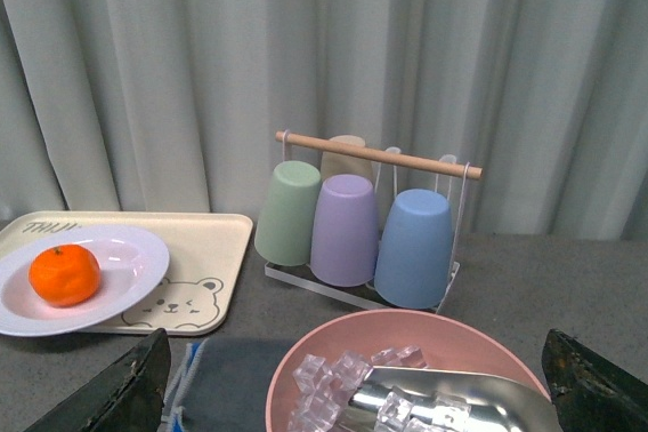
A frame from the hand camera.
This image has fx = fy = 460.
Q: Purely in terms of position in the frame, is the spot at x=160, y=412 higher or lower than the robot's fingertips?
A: Lower
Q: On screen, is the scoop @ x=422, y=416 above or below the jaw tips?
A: Below
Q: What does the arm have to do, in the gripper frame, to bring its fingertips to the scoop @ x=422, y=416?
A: Right 2.8 in, down 7.7 in, forward 5.3 in
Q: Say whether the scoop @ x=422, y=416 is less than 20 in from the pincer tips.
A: Yes
